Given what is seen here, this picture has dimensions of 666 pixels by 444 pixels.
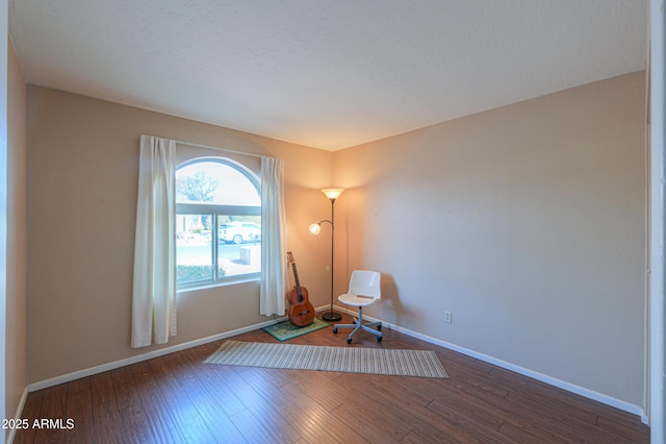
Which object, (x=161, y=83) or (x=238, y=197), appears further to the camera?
(x=238, y=197)

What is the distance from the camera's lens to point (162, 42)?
1.80 meters

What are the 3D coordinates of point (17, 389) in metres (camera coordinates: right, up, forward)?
(-2.22, -1.17, 1.95)

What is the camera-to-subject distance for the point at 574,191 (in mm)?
2357

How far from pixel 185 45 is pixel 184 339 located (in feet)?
9.35

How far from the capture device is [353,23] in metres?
1.63

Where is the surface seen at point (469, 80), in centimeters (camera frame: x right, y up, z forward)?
(111, 115, 227)

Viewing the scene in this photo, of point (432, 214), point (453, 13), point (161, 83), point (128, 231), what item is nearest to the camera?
point (453, 13)

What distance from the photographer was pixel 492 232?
2.83 metres

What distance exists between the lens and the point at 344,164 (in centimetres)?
434

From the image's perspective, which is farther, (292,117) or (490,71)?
(292,117)

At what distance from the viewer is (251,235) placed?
3.75m

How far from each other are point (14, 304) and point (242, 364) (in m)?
1.77

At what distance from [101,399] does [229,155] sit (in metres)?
2.61

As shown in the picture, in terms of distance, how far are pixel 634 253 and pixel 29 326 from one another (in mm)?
4810

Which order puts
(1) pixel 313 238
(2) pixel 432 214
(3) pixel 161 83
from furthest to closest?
(1) pixel 313 238
(2) pixel 432 214
(3) pixel 161 83

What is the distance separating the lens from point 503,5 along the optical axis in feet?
4.92

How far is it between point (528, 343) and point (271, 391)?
7.78 ft

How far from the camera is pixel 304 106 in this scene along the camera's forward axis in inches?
110

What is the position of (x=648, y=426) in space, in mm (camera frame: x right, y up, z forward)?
(2193, -1420, 1935)

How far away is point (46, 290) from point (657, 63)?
3.58m

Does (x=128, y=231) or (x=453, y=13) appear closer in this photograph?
(x=453, y=13)

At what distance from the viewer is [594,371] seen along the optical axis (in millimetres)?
2260
